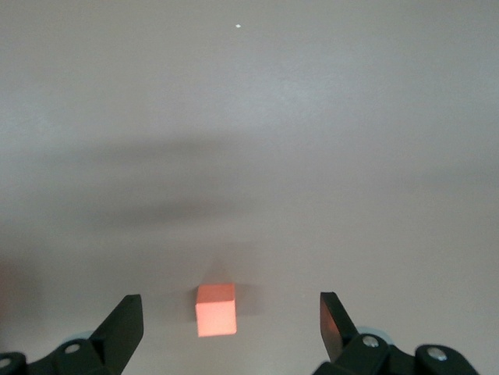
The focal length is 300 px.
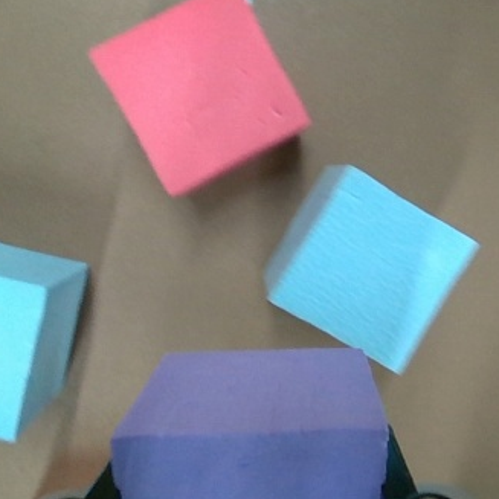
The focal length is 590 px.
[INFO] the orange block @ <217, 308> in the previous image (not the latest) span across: 2.6 inches.
